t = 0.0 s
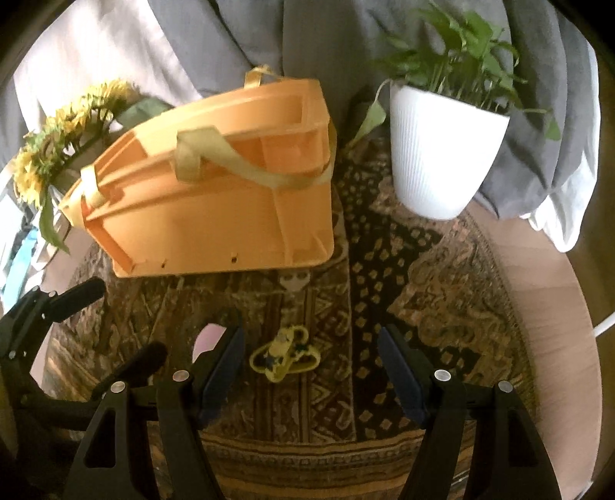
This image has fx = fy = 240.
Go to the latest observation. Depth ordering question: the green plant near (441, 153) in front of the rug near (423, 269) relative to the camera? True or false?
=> true
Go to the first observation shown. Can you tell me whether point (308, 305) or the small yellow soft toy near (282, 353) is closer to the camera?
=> the small yellow soft toy near (282, 353)
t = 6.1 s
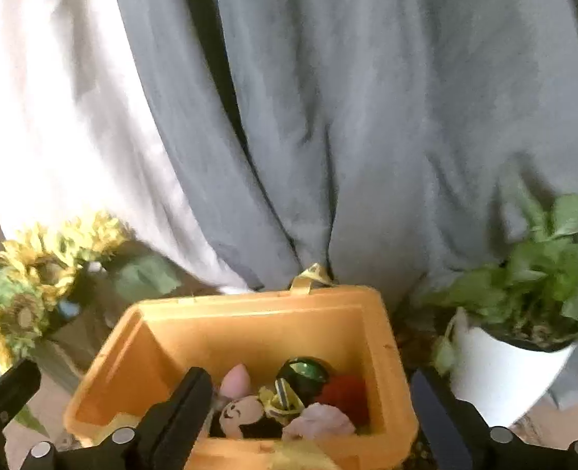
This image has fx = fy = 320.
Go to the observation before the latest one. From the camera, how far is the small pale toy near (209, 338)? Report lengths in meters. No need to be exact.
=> 0.17 m
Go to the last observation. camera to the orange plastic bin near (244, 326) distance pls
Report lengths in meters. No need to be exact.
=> 0.34 m
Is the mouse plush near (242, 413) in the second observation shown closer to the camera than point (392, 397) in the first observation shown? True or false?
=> false
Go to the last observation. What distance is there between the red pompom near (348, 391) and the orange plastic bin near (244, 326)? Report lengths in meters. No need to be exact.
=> 0.13 m
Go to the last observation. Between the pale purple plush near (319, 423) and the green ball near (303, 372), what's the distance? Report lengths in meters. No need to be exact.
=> 0.07 m
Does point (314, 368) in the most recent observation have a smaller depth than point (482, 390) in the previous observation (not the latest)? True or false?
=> false
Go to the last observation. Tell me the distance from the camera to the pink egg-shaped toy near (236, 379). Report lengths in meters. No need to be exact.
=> 0.34 m
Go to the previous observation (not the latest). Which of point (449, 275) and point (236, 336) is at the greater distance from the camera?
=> point (449, 275)
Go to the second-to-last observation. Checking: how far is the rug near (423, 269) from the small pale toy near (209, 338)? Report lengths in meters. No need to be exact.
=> 0.21 m
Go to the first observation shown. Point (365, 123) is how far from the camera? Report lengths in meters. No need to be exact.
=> 0.20 m
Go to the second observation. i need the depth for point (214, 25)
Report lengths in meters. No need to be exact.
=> 0.30 m
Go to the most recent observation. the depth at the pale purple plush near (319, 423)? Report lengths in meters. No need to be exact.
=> 0.24 m
